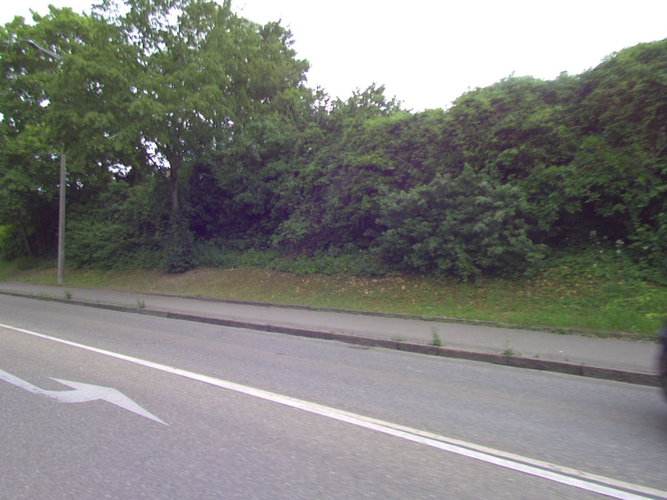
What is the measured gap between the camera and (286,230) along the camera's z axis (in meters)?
16.0

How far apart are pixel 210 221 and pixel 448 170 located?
1080 cm

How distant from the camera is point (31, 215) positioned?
25.5 meters

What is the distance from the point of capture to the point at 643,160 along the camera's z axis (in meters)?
10.4

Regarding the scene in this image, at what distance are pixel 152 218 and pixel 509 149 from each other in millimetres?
16043

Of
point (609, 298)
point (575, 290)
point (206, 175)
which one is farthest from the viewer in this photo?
point (206, 175)

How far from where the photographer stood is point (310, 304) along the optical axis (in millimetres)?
12709

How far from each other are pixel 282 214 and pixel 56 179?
46.9 feet

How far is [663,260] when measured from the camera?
33.3 feet

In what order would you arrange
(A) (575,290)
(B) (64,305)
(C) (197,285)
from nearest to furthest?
(A) (575,290)
(B) (64,305)
(C) (197,285)

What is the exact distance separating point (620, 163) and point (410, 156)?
5.05 meters

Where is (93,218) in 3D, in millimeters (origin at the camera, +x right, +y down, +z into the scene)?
(-13338, -1708, 24514)

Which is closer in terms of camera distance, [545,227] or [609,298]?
[609,298]

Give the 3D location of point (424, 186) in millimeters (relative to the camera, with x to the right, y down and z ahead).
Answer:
(2530, -1724, 13279)

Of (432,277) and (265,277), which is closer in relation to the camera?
(432,277)

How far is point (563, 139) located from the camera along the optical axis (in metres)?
11.2

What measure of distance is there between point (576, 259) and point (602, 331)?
9.61 ft

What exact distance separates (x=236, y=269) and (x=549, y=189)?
11.0 metres

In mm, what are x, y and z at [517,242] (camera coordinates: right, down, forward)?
(4146, -176, 11015)

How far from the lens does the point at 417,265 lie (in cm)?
1296

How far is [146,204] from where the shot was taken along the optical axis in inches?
850

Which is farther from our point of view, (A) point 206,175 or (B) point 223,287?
(A) point 206,175

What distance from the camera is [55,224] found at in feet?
85.5
